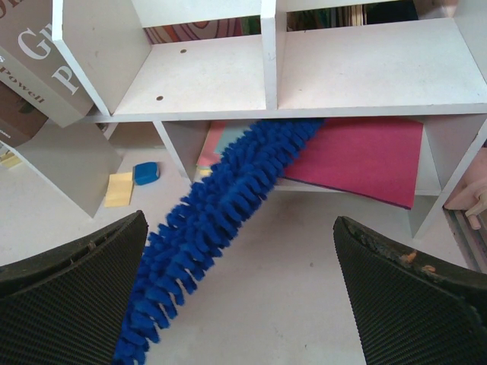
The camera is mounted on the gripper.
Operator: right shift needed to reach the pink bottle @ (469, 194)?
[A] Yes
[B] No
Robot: A
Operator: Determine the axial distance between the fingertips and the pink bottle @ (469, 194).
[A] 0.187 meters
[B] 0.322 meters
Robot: A
